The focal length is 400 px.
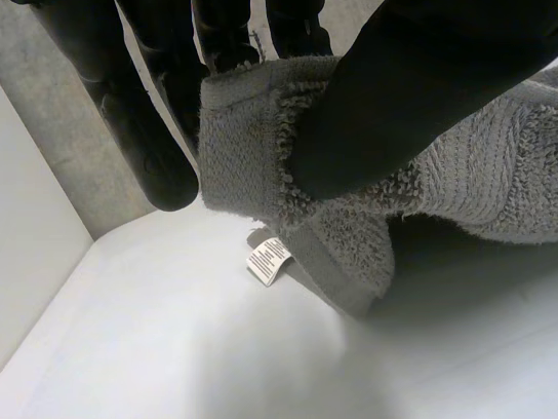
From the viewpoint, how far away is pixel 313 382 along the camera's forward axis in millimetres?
220

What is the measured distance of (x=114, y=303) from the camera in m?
0.417

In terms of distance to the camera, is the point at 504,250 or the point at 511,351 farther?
the point at 504,250

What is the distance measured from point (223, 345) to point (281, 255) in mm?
100

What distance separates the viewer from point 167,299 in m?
0.377

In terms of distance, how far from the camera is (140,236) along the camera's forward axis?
600 millimetres

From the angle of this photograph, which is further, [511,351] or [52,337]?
[52,337]

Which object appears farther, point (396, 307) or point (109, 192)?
point (109, 192)

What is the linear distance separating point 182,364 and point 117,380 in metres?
0.054

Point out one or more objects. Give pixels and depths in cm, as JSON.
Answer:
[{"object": "small white label", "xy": [270, 260], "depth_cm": 35.3}]

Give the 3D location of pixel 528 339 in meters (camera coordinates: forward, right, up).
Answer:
(0.195, 0.122, -0.063)

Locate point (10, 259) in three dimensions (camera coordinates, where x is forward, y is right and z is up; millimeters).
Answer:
(470, -315, -58)

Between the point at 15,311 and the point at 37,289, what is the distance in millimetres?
52

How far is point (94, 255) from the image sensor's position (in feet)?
1.984

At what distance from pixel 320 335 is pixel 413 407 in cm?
7.8

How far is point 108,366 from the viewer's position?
31.3 centimetres

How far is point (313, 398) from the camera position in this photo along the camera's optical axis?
0.691ft

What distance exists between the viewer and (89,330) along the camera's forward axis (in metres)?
0.384
